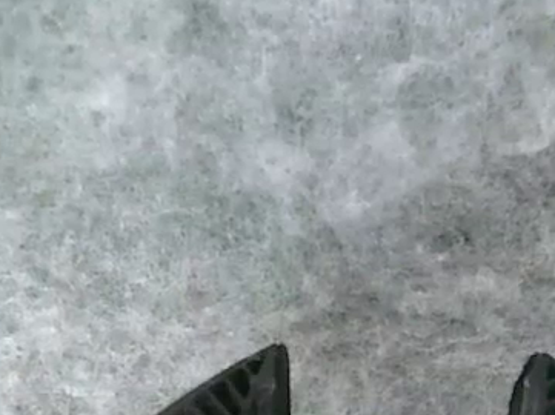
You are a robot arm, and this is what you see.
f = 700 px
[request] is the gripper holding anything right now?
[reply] no, there's nothing visible between the fingers.
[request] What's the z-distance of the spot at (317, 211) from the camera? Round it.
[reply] 14 centimeters
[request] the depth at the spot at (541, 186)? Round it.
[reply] 14 centimeters
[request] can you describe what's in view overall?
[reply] a mottled, pale grey surface with a fuzzy, fibrous look fills nearly the whole picture. two dark gripper fingertips poke in along the bottom, one left of the middle with a ribbed look and one at the right corner. no separate objects stand out on the surface.
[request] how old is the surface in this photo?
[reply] can't tell from the photo
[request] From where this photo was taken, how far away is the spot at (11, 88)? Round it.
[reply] 14 centimeters
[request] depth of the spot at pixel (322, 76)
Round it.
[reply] 14 centimeters
